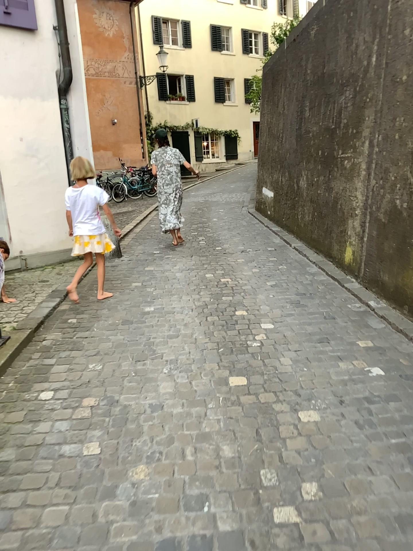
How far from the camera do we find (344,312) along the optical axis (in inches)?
151

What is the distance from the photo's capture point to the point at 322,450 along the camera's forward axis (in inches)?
84.2

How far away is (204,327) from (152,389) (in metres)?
0.97

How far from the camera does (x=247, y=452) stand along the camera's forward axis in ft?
7.02

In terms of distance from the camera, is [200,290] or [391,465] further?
[200,290]

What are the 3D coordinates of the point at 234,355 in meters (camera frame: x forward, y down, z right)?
(3.10, 0.55, 0.18)

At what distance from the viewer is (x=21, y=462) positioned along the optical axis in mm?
2119

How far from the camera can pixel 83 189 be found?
405 cm

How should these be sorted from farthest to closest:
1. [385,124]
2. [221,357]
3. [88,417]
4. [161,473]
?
[385,124] > [221,357] > [88,417] > [161,473]

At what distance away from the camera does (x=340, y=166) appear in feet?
16.1

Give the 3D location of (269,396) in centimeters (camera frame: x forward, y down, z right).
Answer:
(259, 69, 35)

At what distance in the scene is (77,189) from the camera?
13.3 ft

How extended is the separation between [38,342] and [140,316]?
83 cm

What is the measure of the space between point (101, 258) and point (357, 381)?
8.15 ft

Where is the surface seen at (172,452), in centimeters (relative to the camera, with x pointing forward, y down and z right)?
(216, 83, -17)

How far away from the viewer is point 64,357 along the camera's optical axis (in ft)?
10.2

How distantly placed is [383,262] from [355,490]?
2.48 m

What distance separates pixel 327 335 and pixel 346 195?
1.96m

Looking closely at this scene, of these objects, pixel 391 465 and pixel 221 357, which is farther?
pixel 221 357

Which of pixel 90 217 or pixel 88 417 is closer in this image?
pixel 88 417

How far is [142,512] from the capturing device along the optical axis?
181 centimetres

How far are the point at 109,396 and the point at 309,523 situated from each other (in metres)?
1.33

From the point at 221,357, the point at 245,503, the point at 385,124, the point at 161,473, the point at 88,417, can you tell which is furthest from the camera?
the point at 385,124
